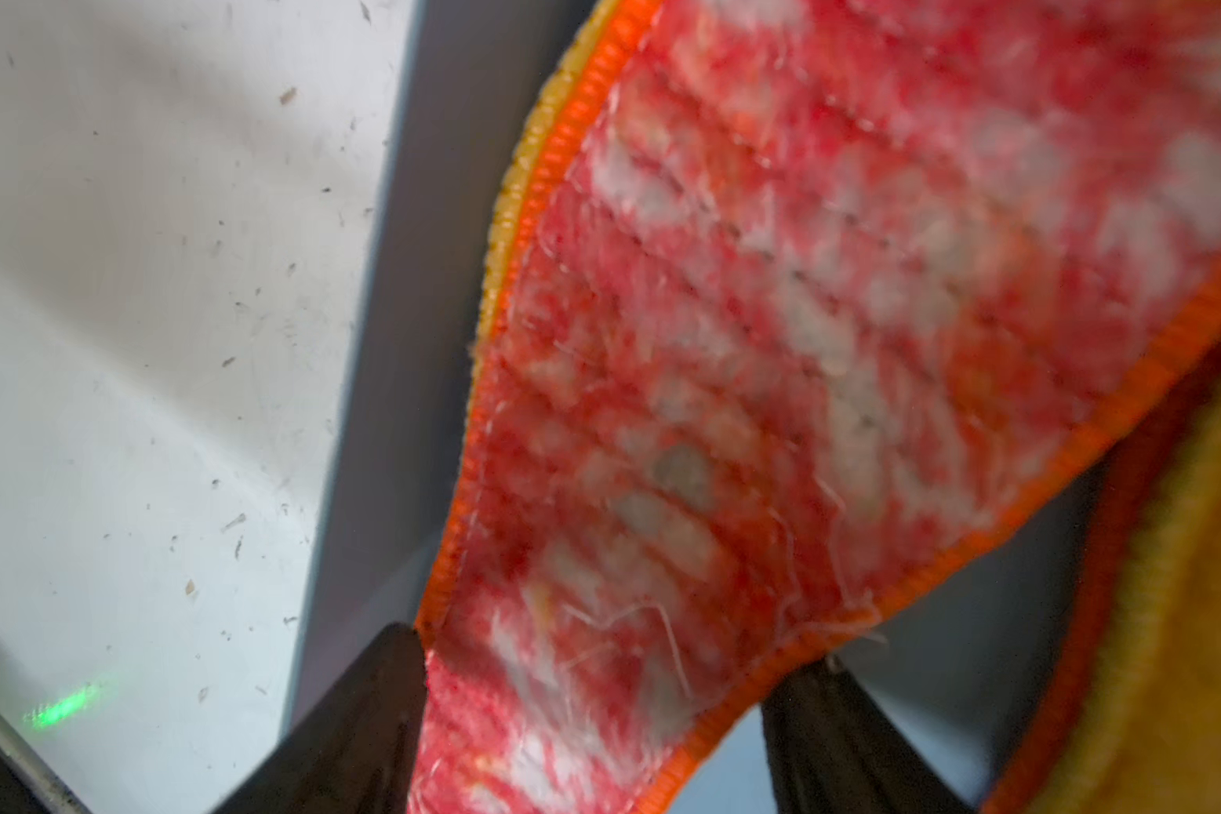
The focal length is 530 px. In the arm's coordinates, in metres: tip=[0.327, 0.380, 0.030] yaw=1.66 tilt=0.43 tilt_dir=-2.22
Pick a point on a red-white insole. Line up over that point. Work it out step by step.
Red-white insole: pixel (795, 260)
Spot straight below the gripper: (585, 655)
Gap right in the image ≈ 0.031 m
Gap up in the image ≈ 0.066 m
Image right, in the arm's axes = (cos(yaw), sin(yaw)) = (cos(1.66), sin(1.66)) = (-0.089, 0.996)
Image up, in the arm's axes = (-sin(yaw), cos(yaw)) = (-0.996, -0.089)
Move = gap right · image right + gap up · image up = 0.031 · (-0.089, 0.996) + 0.066 · (-0.996, -0.089) = (-0.068, 0.025) m
Target = tip + move = (0.327, 0.380) + (-0.068, 0.025) = (0.259, 0.405) m
Distance to move = √((-0.068)² + 0.025²) = 0.072 m
Lined up before the move (within 0.02 m)? 0.072 ≥ 0.02, so no
